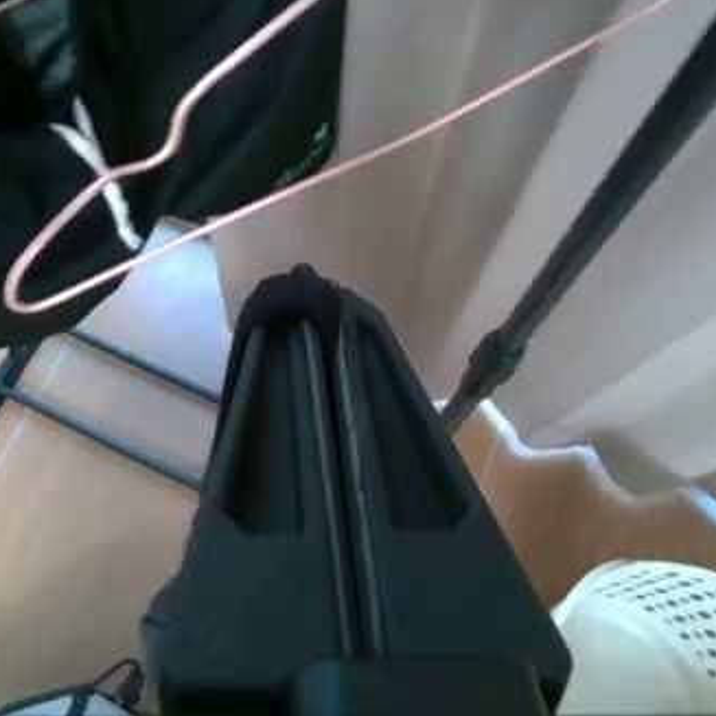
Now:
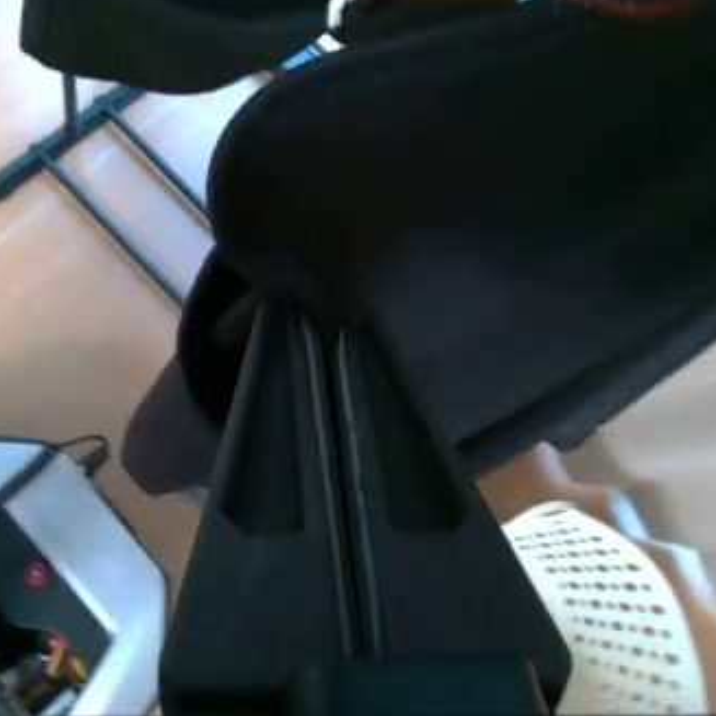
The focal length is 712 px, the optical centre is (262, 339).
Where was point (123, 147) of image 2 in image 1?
[72, 346]
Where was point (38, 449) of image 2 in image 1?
[76, 695]
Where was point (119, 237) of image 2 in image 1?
[96, 435]
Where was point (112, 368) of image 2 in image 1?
[132, 566]
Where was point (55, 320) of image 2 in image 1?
[63, 540]
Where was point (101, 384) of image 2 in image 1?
[127, 586]
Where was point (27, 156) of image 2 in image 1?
out of view
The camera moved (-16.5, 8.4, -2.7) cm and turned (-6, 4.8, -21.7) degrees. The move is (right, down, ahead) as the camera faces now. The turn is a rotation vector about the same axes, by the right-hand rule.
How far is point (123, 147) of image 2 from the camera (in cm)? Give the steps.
Match in image 1: (72, 346)
Lens distortion: small
Without the rotation = (72, 346) rotated by (6, -4.8, 21.7) degrees = (31, 187)
Parallax in x = 31 - 123 = -92 px
Pixels from centre = 31 - 262 = -231 px
Depth = (focal length × move right - pixels from centre × move ahead) / parallax = (712 × (-16.5) - (-231) × (-2.7)) / (-92) = (-11748 - 623.7) / (-92) = -12371.7 / (-92) = 134.5 cm
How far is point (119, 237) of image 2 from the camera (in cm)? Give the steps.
Match in image 1: (96, 435)
Lens distortion: small
Without the rotation = (96, 435) rotated by (6, -4.8, 21.7) degrees = (23, 282)
Parallax in x = 23 - 119 = -96 px
Pixels from centre = 23 - 262 = -239 px
Depth = (focal length × move right - pixels from centre × move ahead) / parallax = (712 × (-16.5) - (-239) × (-2.7)) / (-96) = (-11748 - 645.3) / (-96) = -12393.3 / (-96) = 129.1 cm
